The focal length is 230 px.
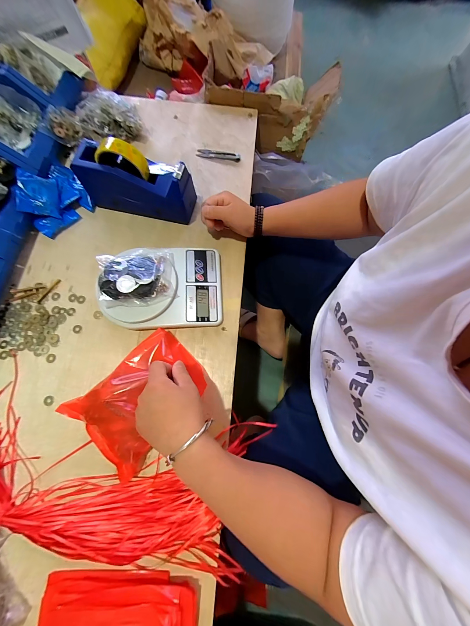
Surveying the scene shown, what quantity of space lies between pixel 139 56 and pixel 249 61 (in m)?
0.48

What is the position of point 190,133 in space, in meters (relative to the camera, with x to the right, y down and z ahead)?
(-0.102, -0.413, 0.539)

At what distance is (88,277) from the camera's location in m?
0.45

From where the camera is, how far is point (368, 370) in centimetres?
25.2

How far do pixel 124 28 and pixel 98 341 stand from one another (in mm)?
1258

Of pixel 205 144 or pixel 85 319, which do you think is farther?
pixel 205 144

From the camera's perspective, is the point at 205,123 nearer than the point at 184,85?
Yes

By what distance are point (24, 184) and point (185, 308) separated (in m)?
0.38

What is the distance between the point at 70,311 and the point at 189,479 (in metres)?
0.36

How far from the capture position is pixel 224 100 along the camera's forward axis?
0.57 metres

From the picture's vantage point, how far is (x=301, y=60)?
1.05m

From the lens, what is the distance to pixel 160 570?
32.4 centimetres

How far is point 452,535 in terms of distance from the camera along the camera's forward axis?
16.1cm

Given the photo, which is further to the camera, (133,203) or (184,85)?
(184,85)

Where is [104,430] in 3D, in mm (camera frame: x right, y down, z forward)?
(-182, 164, 326)

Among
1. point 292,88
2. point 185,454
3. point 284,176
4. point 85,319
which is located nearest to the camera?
point 185,454

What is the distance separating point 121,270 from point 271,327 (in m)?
0.42

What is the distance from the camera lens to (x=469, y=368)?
6.92 inches

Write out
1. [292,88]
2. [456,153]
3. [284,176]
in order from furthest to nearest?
[292,88] > [284,176] > [456,153]

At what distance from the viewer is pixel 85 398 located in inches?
13.13

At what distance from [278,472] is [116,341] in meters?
0.33

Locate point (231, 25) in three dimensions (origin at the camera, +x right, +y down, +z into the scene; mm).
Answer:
(-14, -1048, 855)

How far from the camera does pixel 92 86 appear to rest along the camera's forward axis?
21.63 inches
